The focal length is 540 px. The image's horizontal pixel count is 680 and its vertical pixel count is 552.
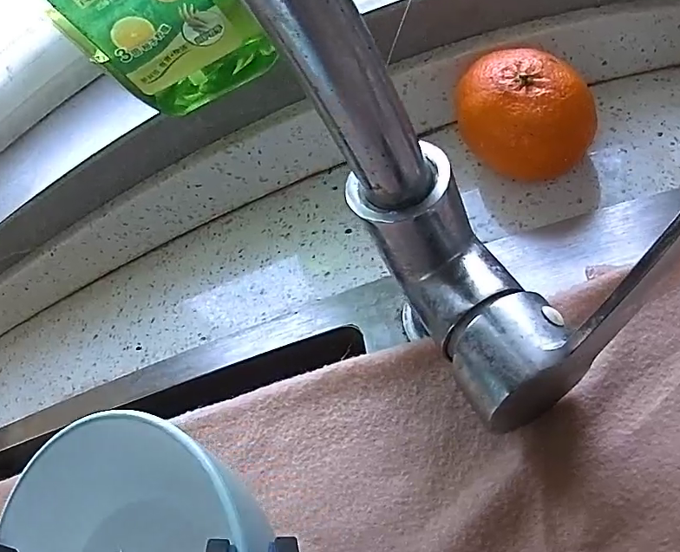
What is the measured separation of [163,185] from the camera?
326 mm

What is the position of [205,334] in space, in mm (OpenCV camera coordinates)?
(-80, 34, 311)

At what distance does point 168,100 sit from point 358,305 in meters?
0.150

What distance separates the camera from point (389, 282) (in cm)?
27.9

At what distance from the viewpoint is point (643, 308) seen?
18.4cm

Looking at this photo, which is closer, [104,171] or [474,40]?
[474,40]

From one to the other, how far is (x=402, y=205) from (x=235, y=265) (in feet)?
0.601

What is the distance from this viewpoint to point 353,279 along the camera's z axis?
291mm

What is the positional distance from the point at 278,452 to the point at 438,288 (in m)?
0.096

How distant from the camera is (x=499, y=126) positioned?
0.249 m

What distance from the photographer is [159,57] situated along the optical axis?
0.802ft

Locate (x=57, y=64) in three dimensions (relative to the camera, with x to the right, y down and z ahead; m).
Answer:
(-0.206, -0.181, 0.359)

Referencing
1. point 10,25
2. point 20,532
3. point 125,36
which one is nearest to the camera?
point 20,532

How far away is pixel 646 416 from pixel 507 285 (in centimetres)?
6.9

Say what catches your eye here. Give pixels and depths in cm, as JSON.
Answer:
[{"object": "faucet", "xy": [421, 220], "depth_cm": 16.8}, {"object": "orange", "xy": [524, 113], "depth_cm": 23.8}]

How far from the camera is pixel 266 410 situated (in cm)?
22.4

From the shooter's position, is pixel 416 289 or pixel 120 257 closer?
pixel 416 289

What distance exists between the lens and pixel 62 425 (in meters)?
0.319
